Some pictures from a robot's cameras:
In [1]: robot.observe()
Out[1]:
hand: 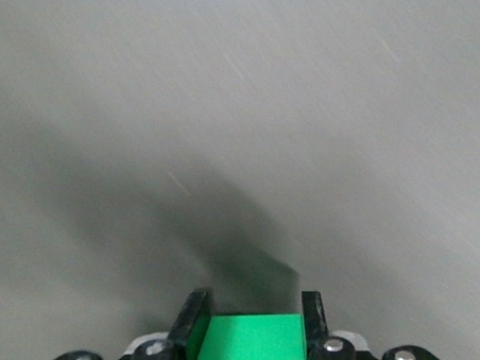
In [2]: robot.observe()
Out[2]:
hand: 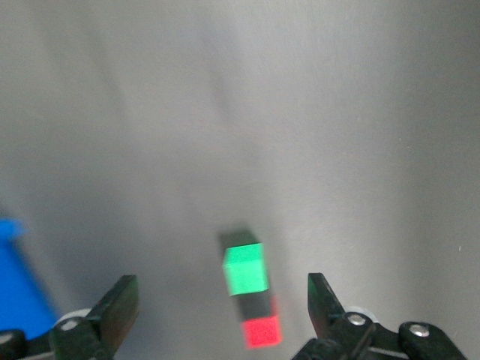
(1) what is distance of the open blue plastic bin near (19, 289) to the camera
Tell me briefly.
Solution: Roughly 12.1 in.
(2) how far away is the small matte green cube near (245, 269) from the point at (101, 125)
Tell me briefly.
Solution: The distance is about 7.8 in.
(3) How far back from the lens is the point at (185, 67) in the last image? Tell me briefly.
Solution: 10.4 in from the camera.
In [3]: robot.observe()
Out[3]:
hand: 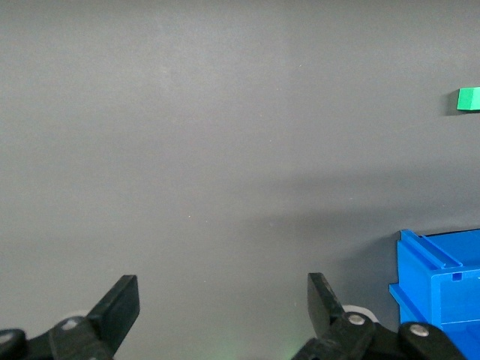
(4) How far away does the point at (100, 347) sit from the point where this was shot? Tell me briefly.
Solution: Looks like 3.5 in.
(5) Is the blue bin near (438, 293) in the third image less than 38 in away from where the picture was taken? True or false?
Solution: true
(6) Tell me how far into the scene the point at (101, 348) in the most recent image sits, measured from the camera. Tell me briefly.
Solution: It's roughly 3.4 in from the lens.
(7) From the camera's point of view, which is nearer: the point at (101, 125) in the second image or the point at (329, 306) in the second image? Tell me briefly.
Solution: Looks like the point at (329, 306) in the second image.
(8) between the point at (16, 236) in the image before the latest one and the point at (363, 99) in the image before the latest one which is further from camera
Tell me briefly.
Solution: the point at (16, 236) in the image before the latest one
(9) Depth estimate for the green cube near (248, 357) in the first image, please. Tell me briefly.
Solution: 5.1 in from the camera.
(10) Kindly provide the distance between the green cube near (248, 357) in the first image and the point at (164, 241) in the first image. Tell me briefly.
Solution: Best guess: 2.0 in.
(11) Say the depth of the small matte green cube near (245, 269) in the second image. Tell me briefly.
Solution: About 11.1 in from the camera.
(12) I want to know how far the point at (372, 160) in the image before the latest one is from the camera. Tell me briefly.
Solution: Close to 11.2 in.
